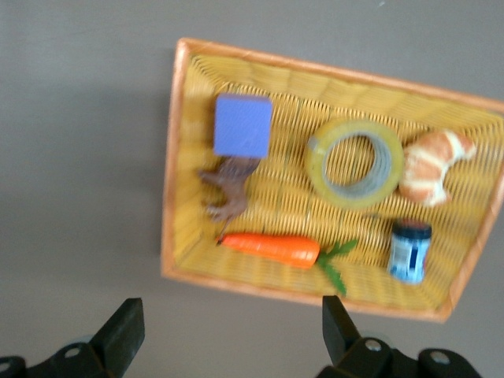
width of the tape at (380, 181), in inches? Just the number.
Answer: 4.5
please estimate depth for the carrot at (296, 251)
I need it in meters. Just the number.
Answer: 0.411
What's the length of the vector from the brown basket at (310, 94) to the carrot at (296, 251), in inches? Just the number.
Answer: 8.0
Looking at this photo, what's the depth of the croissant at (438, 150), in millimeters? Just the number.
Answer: 359
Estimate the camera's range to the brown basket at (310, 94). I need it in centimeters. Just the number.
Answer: 36.4
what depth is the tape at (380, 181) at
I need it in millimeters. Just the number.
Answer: 368
